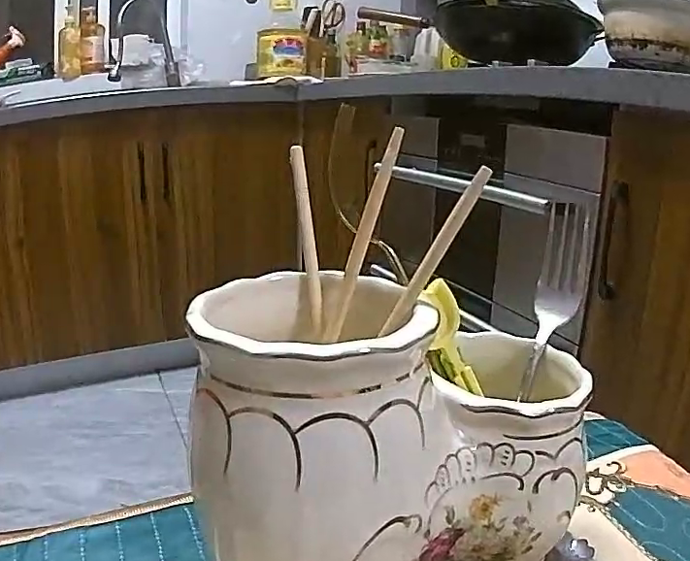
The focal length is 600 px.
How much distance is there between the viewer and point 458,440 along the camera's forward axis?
8.42 inches

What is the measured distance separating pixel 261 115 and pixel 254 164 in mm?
136

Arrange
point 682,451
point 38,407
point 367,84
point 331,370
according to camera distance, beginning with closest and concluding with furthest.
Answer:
point 331,370 → point 682,451 → point 367,84 → point 38,407

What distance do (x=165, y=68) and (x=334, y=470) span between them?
1.95 meters

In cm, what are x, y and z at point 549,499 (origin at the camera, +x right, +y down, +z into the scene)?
(8.3, 8.4, 21.7)

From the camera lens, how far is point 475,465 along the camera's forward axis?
212 mm

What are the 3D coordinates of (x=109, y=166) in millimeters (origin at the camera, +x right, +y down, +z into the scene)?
(-595, -316, 1444)

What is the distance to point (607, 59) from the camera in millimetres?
1302

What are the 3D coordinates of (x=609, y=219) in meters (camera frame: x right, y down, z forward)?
(0.321, -0.087, 0.685)

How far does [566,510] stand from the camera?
0.733ft

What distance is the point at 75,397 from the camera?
149.0cm

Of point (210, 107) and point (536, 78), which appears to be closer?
point (536, 78)

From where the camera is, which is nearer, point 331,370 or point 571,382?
point 331,370

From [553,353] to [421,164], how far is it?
871mm

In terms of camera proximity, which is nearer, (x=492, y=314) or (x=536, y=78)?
(x=536, y=78)

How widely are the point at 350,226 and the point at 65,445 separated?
84.7cm

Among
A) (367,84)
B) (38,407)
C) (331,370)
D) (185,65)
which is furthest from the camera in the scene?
(185,65)

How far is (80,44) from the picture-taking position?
1.81 metres

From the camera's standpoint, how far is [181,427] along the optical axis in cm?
136.1

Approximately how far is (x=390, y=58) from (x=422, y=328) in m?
1.85

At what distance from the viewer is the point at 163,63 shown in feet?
6.09

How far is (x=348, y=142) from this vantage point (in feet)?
4.52

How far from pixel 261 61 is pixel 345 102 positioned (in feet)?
2.07
